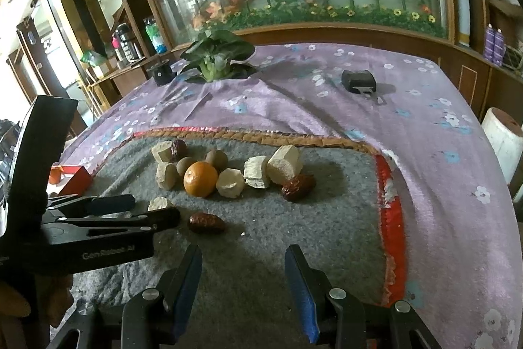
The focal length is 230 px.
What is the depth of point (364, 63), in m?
0.369
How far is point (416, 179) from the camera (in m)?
0.162
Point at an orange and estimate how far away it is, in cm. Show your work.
Location: (200, 179)
Opposite edges: (196, 196), (204, 161)
Apparent span = √((204 − 196)² + (196 − 161)²) = 36 px
Real span ≈ 3.3 cm
Distance from the camera = focal length × real span ÷ apparent span = 230 × 3.3 ÷ 36 = 21.1 cm
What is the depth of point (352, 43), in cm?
89.7
